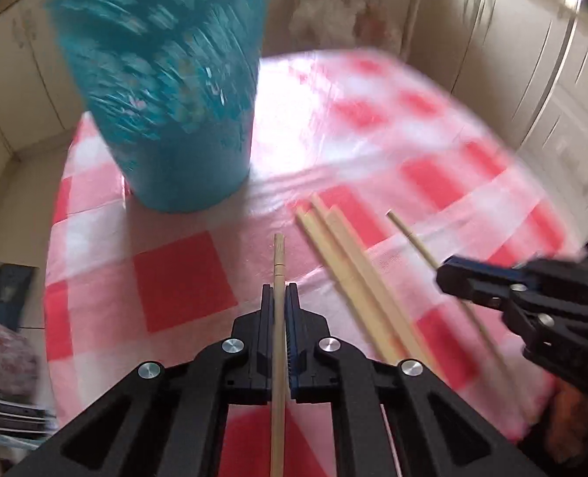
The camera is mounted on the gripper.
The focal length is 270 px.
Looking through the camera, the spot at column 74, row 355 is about 0.112 m away.
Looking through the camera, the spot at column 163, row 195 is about 0.161 m away.
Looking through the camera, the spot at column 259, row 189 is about 0.198 m away.
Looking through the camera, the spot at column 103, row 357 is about 0.117 m away.
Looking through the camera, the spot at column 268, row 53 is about 0.825 m away.
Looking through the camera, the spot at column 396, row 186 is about 0.212 m away.
